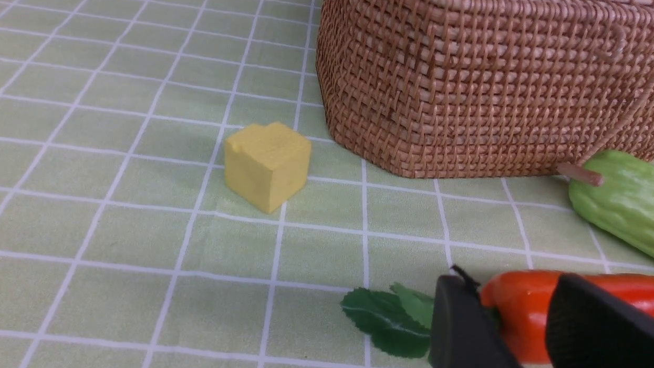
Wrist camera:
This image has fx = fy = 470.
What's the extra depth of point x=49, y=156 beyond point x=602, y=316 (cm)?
17.6
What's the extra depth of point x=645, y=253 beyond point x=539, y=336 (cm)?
17.6
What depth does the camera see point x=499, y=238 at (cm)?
28.1
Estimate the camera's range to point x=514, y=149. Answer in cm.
30.1
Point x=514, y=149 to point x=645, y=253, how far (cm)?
10.0
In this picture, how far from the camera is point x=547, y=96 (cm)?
27.6
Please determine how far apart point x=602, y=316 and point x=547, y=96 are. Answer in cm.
21.0
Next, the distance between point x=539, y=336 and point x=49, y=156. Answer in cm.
26.6
